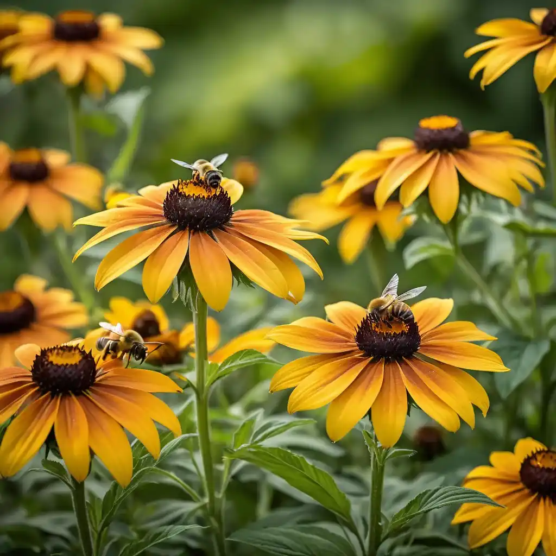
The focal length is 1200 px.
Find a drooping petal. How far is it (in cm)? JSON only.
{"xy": [210, 270], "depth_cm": 39.9}
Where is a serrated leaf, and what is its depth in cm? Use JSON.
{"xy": [297, 475], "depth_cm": 42.2}
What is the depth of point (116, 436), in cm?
38.4
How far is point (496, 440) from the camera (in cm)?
55.5
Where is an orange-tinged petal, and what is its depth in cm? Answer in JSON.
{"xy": [109, 442], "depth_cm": 38.1}
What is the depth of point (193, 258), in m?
0.40
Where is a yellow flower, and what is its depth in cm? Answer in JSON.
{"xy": [201, 242], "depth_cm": 41.2}
